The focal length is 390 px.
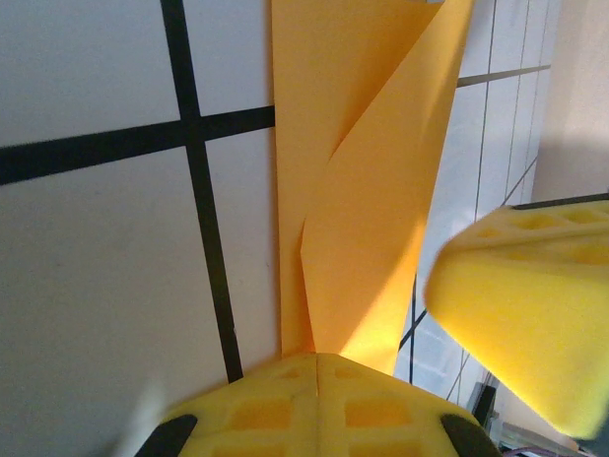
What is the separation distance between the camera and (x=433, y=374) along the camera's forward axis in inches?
8.55

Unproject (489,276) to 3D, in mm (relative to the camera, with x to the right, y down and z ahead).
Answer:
(38, 10, 79)

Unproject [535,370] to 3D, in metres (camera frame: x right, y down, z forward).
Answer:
(0.045, 0.028, 0.075)

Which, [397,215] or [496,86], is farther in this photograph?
[496,86]

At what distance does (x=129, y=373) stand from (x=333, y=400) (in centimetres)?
3.4

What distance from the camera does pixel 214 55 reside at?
2.52 inches

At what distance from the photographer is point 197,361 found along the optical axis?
72 mm

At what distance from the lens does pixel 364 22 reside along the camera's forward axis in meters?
0.094

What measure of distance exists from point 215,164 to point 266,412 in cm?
4.7

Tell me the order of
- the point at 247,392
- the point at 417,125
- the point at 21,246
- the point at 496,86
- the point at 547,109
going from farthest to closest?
1. the point at 547,109
2. the point at 496,86
3. the point at 417,125
4. the point at 247,392
5. the point at 21,246

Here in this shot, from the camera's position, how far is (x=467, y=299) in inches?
3.23

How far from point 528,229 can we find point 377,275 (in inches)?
1.82

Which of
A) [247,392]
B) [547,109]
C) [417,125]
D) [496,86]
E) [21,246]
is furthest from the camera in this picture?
[547,109]

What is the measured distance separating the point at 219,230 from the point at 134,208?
17 mm

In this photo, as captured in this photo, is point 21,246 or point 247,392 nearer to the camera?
point 21,246

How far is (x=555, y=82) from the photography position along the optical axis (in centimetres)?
46.2

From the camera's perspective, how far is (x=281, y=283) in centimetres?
8.7

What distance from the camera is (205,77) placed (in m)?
0.063

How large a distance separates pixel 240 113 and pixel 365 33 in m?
0.045

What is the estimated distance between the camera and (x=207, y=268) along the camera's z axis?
7.0 centimetres

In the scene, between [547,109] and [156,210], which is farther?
[547,109]

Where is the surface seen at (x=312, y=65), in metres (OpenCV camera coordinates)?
(0.002, -0.035, 0.083)

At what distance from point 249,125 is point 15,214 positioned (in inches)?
1.60
